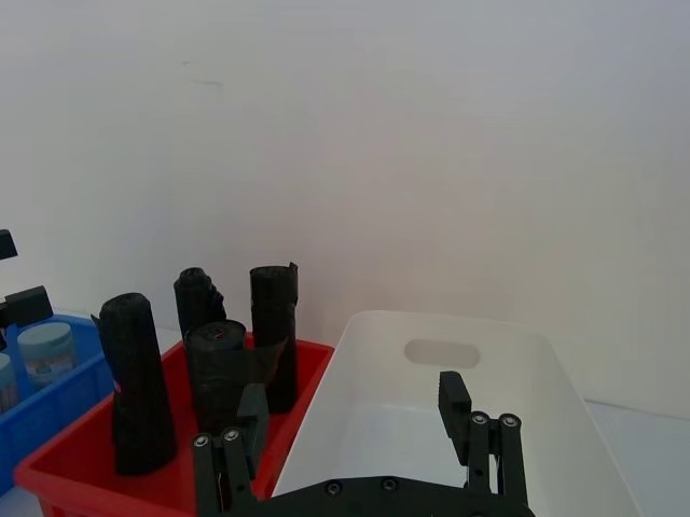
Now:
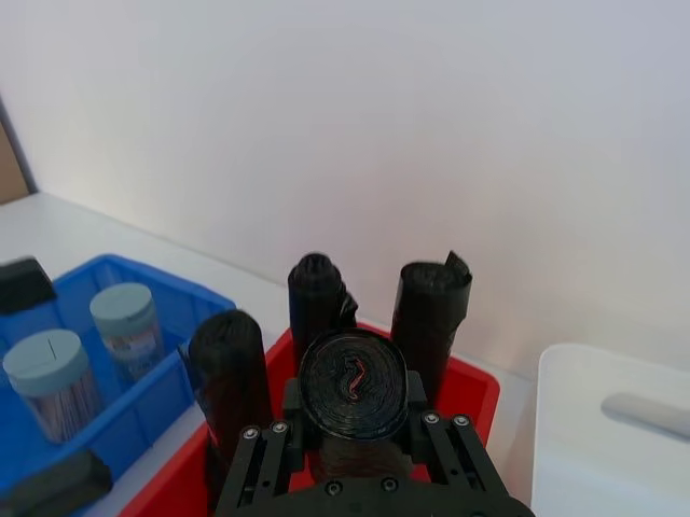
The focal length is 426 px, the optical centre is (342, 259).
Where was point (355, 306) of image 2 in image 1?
[221, 297]
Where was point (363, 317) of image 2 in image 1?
hidden
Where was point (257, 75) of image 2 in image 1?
[154, 168]
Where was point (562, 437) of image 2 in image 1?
[389, 387]
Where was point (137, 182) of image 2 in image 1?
[57, 264]
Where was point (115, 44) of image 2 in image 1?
[44, 156]
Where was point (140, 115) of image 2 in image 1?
[62, 208]
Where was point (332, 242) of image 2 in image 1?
[220, 285]
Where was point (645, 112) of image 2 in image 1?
[387, 164]
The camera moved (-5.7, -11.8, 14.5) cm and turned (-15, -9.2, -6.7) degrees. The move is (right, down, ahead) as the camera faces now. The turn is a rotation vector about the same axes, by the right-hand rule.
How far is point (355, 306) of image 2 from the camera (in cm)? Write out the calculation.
Match in image 1: (221, 297)
Lens distortion: small
Without the rotation = (221, 297) rotated by (15, 9.2, 6.7) degrees = (294, 175)
Parallax in y = 175 - 306 = -131 px
Pixels from centre = 175 - 259 = -84 px
Depth = (focal length * move down - pixels from centre * move ahead) / parallax = (426 * (-11.8) - (-84) * 14.5) / (-131) = (-5026.8 - (-1218)) / (-131) = -3808.8 / (-131) = 29.1 cm
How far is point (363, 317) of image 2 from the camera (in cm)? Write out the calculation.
Match in image 1: hidden, so can't triangulate
Depth: about 49.7 cm
